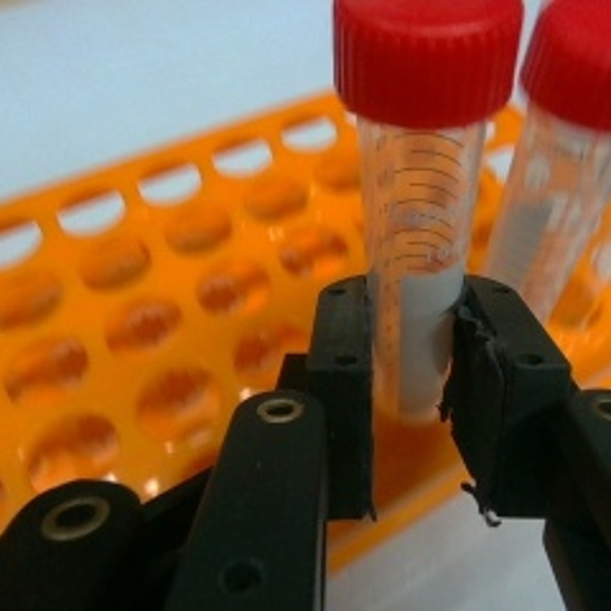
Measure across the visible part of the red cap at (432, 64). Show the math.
Actual span ~ 2.0 cm
Edges: (337, 64), (512, 64)
Span in the image = 512 - 337 = 175 px
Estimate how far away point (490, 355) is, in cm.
8.0
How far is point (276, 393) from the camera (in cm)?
7.6
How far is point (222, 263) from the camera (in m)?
0.142
